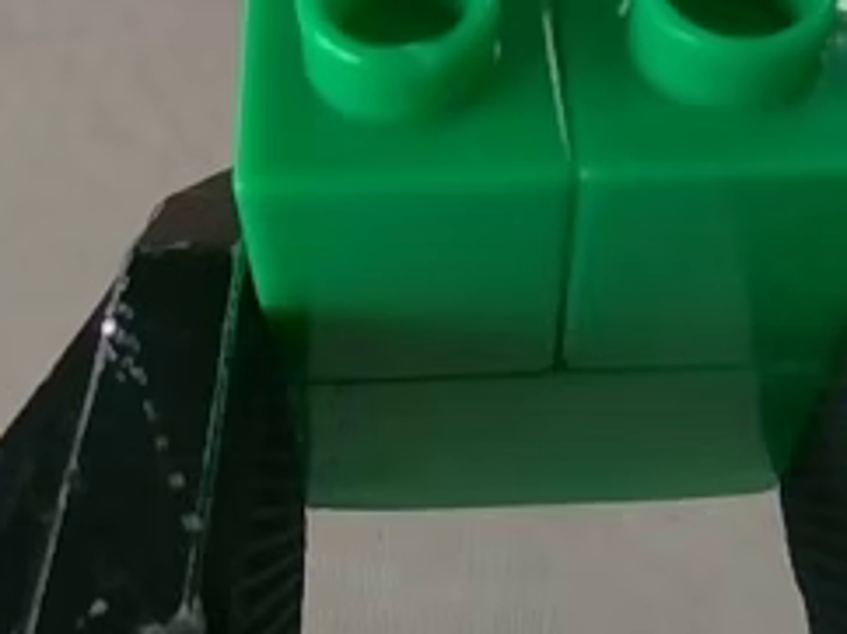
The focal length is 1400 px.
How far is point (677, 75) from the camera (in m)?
0.069
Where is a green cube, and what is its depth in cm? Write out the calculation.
Position in the image: (404, 159)
Endpoints: (244, 54), (548, 40)
Size in the image = √((548 − 244)² + (54 − 40)²) = 304 px
Real size ≈ 1.6 cm
Distance = focal length × real size / size in the image = 1400 × 1.6 / 304 = 7.4 cm
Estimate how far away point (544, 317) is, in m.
0.076
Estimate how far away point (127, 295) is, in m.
0.075
